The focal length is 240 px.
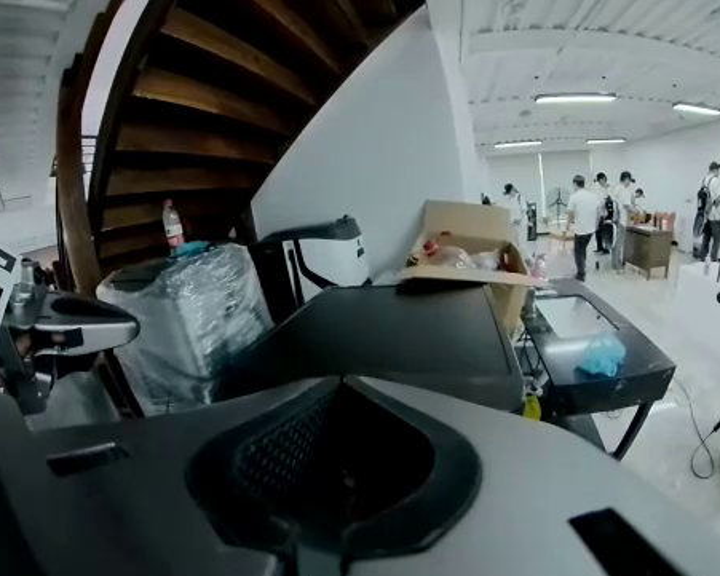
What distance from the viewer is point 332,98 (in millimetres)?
1355

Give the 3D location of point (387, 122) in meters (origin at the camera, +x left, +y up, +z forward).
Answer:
(-0.190, 1.090, 1.371)

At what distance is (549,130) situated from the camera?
353.9cm

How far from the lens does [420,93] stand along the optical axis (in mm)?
1253

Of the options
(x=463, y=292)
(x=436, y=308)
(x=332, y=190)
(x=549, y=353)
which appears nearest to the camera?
(x=436, y=308)

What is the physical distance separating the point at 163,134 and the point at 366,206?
1.303 m

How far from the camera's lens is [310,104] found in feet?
4.322

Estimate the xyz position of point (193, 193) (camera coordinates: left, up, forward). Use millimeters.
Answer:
(1177, 642, 1410)

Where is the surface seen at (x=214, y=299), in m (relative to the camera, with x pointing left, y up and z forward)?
(0.499, -0.048, 0.759)

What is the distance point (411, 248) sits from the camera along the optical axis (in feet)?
5.479

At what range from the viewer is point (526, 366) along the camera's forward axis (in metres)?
1.233

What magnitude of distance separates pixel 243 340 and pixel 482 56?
8.893 feet

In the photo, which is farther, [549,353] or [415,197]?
[415,197]

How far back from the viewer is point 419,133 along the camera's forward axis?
1.366 meters

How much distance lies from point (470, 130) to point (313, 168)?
1.437 metres

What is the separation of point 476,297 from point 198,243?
1.009m

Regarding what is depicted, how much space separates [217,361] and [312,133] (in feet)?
5.119

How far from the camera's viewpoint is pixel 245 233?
2.040m

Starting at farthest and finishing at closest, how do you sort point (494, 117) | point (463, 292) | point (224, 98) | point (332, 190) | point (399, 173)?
point (494, 117), point (332, 190), point (399, 173), point (224, 98), point (463, 292)

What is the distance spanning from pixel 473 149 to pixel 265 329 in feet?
7.108

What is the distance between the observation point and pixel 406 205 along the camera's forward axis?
1.570 m

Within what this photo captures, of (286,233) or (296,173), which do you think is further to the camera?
(296,173)

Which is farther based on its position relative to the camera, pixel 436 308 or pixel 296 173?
pixel 296 173
